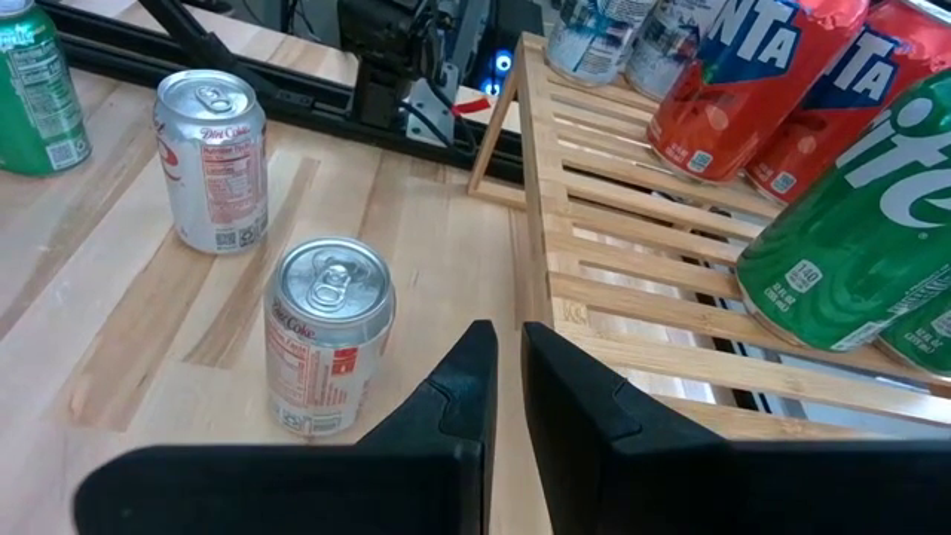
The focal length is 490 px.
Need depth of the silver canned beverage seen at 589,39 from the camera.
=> 13.0 inches
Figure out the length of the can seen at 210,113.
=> 5.0 inches
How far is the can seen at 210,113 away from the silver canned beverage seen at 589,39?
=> 9.9 inches
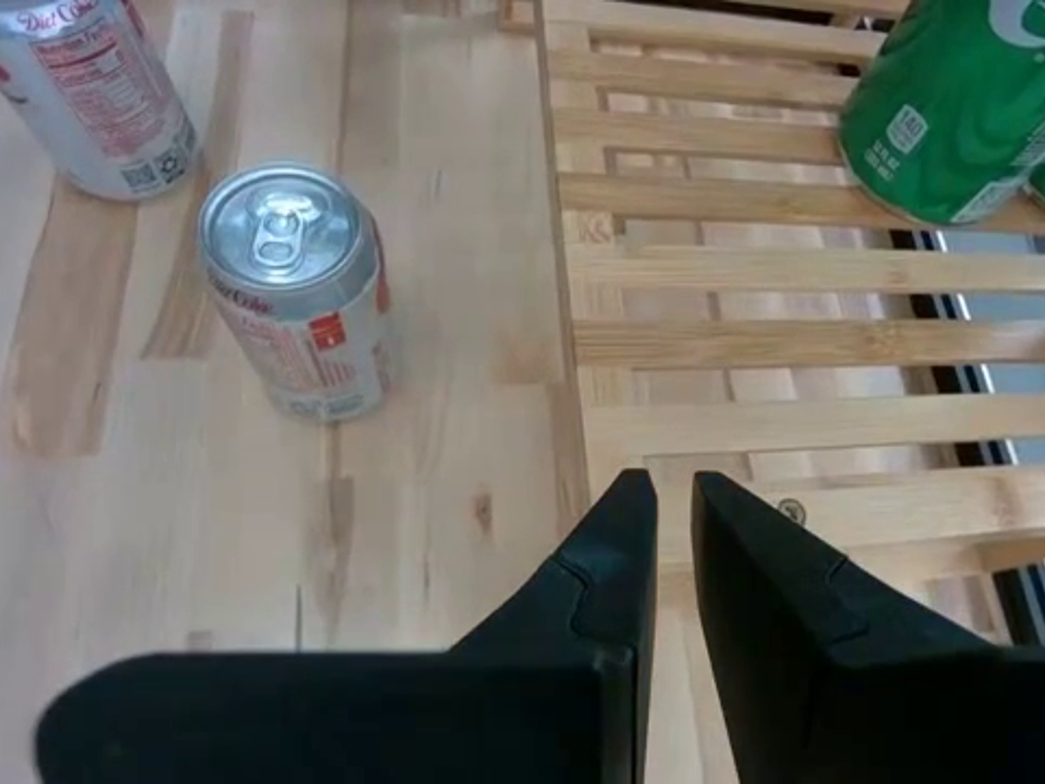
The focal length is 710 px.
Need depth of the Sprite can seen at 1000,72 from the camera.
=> 7.4 inches
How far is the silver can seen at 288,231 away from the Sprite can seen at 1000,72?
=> 9.0 inches
